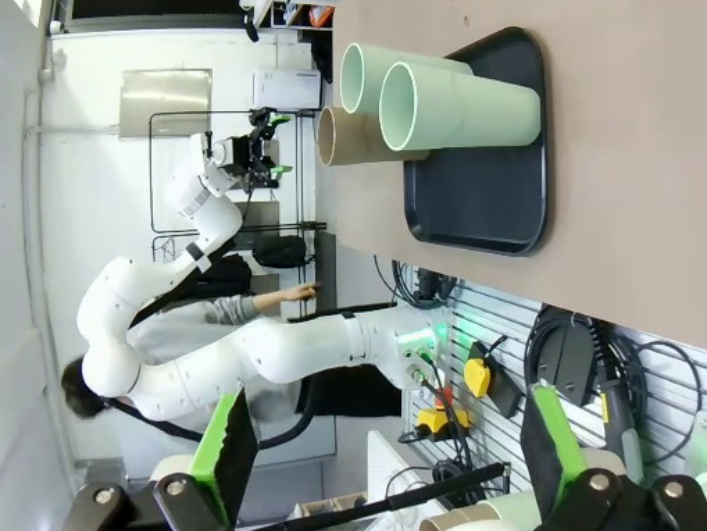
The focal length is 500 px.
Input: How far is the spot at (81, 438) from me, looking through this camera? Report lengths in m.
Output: Its depth is about 4.105 metres.
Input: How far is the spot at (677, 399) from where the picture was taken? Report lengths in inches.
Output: Roughly 19.6 inches from the viewpoint.
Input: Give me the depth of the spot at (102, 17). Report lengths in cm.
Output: 389.9 centimetres, roughly.
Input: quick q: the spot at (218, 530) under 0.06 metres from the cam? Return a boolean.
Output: false
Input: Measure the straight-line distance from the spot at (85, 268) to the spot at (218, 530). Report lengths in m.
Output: The distance is about 4.538 metres.
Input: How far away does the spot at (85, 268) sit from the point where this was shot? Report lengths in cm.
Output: 399.4 centimetres from the camera.
